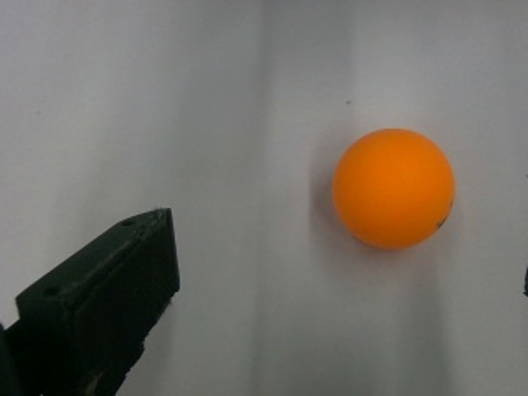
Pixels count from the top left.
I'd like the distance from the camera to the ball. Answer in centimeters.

It's 10.7 cm away.

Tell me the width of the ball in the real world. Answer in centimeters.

Looks like 3.8 cm.

